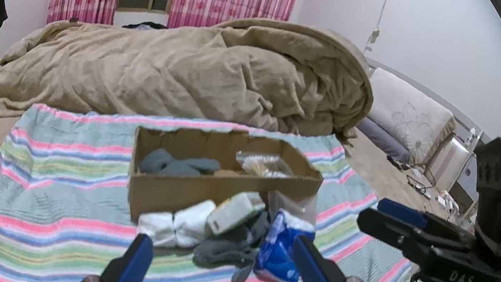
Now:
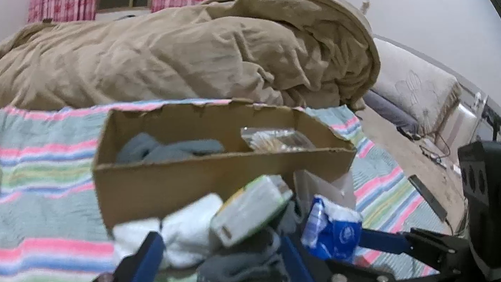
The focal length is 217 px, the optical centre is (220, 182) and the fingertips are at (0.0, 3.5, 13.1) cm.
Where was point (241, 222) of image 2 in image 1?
[225, 219]
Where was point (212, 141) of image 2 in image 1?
[213, 160]
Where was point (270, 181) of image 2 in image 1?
[246, 196]
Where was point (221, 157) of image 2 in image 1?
[218, 177]
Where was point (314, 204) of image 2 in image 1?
[278, 215]
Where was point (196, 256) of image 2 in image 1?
[194, 240]
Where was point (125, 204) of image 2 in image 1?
[149, 200]
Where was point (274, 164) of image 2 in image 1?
[254, 185]
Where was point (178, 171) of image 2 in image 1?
[188, 183]
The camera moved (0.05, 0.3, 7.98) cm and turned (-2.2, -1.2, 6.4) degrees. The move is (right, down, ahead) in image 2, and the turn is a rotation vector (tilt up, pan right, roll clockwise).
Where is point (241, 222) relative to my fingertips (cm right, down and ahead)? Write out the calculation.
Match in image 1: (225, 219)
Lens distortion: small
Corrected for the turn = (225, 219) rotated by (2.2, 1.2, -6.4) degrees = (233, 209)
Parallax in y = 209 - 222 = -13 px
Pixels from centre = 209 - 182 = 27 px
Depth = (focal length * move down - pixels from centre * move ahead) / parallax = (217 * 0.3 - 27 * 7.98) / (-13) = (65.1 - 215.46) / (-13) = -150.36 / (-13) = 11.6 cm
Right of the camera = (x - centre x) * depth / focal length = (241 - 220) * 11.6 / 217 = 1.1 cm
Down from the camera = (y - centre y) * depth / focal length = (222 - 182) * 11.6 / 217 = 2.1 cm
Offset = (right, down, depth) - fingertips = (1.1, 2.1, 11.6) - (0.0, 3.5, 13.1) = (1.1, -1.4, -1.5) cm
Is that point where the fingertips would close? maybe
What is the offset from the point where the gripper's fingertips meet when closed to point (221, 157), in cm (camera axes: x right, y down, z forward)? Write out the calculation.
Match in image 1: (218, 177)
Lens distortion: small
Corrected for the turn = (218, 177) rotated by (2.2, 1.2, -6.4) degrees = (222, 169)
Parallax in y = 169 - 157 = 12 px
Pixels from centre = 169 - 182 = -13 px
Depth = (focal length * move down - pixels from centre * move ahead) / parallax = (217 * 0.3 - (-13) * 7.98) / 12 = (65.1 - (-103.74)) / 12 = 168.84 / 12 = 14.1 cm
Right of the camera = (x - centre x) * depth / focal length = (221 - 220) * 14.1 / 217 = 0.1 cm
Down from the camera = (y - centre y) * depth / focal length = (157 - 182) * 14.1 / 217 = -1.6 cm
Offset = (right, down, depth) - fingertips = (0.1, -1.6, 14.1) - (0.0, 3.5, 13.1) = (0.1, -5.1, 1.0) cm
Is that point where the fingertips would close? no
